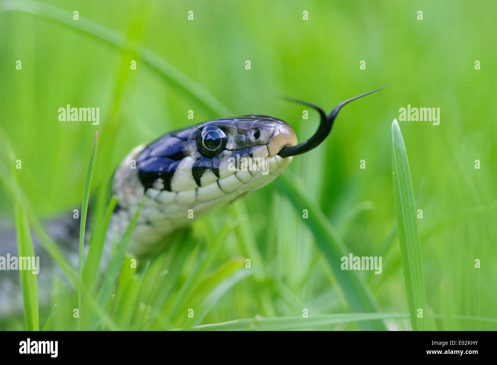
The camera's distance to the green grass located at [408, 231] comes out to nine centimetres.
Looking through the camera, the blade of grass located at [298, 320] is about nine centimetres away.
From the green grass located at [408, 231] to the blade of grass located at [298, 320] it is two centimetres.
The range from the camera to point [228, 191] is ten centimetres.
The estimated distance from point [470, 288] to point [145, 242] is five centimetres.
